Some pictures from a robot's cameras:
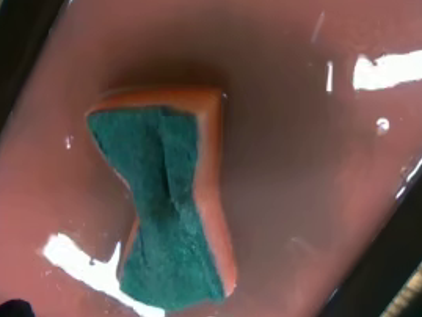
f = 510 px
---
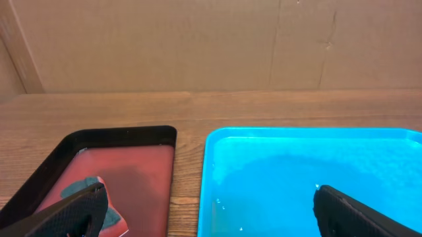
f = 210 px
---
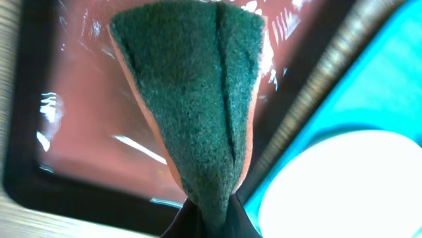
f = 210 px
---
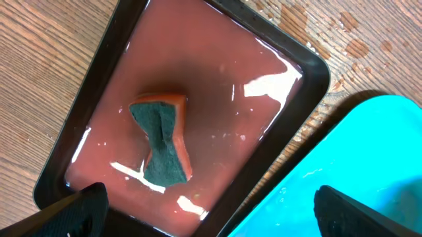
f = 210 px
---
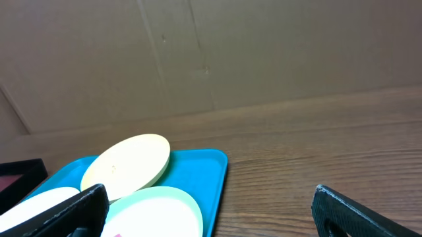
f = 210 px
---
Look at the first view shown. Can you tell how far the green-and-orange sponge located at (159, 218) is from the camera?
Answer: 172mm
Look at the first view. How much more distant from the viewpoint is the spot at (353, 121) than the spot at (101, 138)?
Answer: 62mm
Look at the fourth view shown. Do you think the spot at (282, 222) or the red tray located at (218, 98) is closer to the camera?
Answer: the red tray located at (218, 98)
